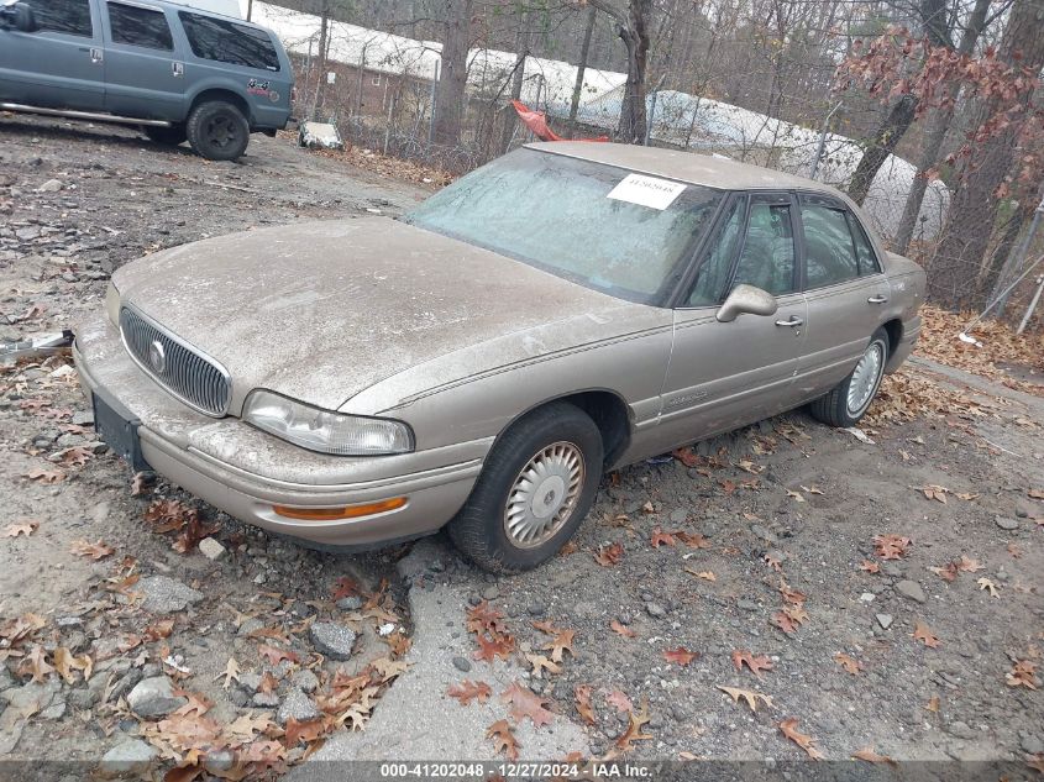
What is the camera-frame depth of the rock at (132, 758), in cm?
227.5
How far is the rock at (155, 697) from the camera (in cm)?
249.0
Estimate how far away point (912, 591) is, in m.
3.834
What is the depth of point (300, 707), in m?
2.576
